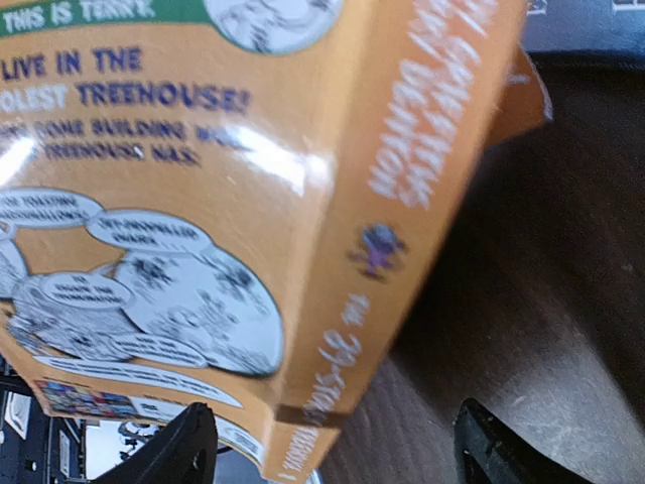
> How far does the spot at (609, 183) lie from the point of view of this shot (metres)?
Roughly 0.103 m
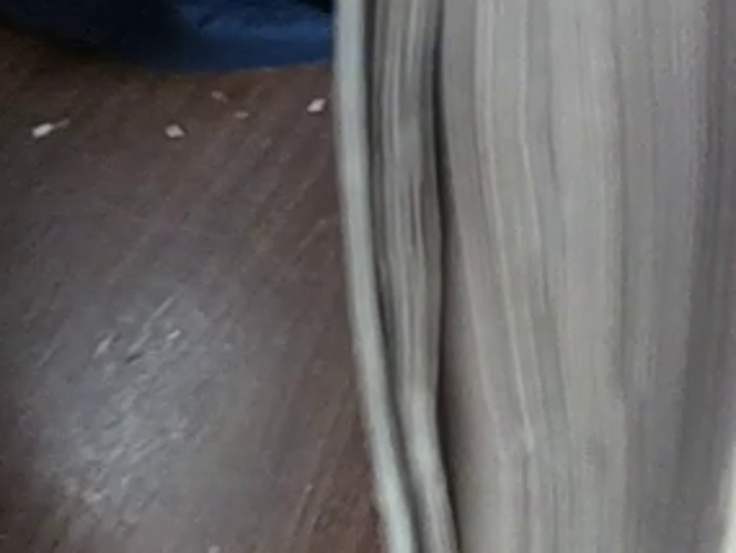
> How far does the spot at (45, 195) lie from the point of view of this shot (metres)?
Roughly 0.226 m
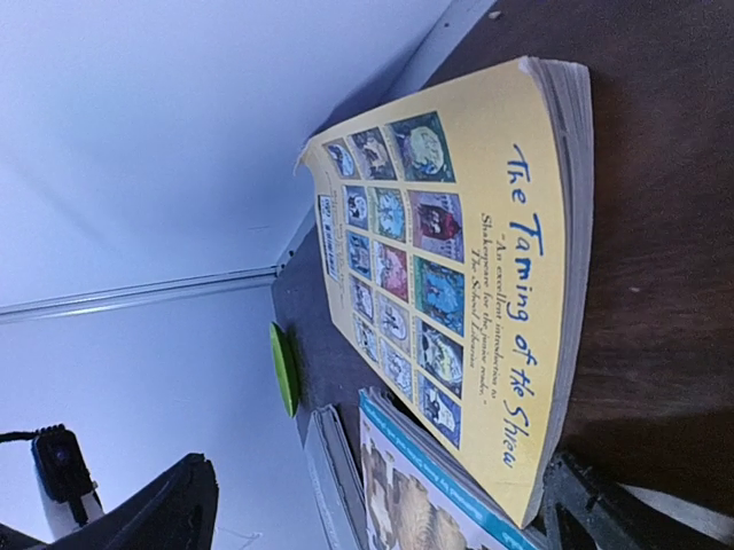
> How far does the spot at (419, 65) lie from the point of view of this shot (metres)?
Roughly 0.159 m
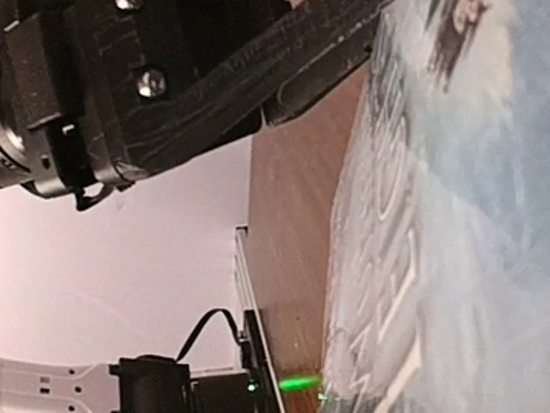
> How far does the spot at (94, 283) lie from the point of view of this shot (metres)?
Roughly 0.643 m
